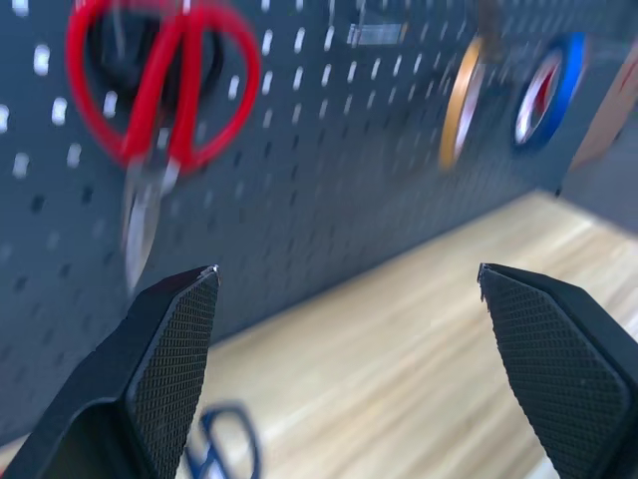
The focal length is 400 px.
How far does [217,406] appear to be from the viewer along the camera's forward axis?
30.7cm

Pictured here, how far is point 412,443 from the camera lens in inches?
11.84

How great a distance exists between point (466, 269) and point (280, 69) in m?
0.334

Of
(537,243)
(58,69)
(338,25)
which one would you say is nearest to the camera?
(58,69)

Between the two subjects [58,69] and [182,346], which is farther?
[58,69]

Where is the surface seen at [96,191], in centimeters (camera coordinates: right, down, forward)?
(-11.5, -2.6, 20.2)

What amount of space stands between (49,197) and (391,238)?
1.042ft

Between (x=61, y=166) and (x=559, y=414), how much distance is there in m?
0.214

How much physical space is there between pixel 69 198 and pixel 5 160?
3.1 cm

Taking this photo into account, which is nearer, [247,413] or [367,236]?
[247,413]

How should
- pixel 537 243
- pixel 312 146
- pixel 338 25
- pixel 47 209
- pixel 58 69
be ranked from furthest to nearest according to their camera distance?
pixel 537 243, pixel 312 146, pixel 338 25, pixel 47 209, pixel 58 69

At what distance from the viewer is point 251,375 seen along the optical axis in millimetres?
330

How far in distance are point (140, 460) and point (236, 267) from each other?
245 mm

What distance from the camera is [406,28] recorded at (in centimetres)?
26.3

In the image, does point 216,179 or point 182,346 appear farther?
point 216,179

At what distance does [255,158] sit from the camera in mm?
250

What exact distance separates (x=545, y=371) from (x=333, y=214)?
0.870ft

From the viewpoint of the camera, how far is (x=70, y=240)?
0.695 ft

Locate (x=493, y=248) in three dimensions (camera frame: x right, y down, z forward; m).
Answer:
(0.222, 0.010, 0.500)

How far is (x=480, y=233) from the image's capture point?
0.521 m

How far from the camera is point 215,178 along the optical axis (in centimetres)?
24.0

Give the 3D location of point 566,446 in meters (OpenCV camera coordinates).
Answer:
(0.045, 0.037, 0.070)

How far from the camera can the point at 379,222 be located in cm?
39.1
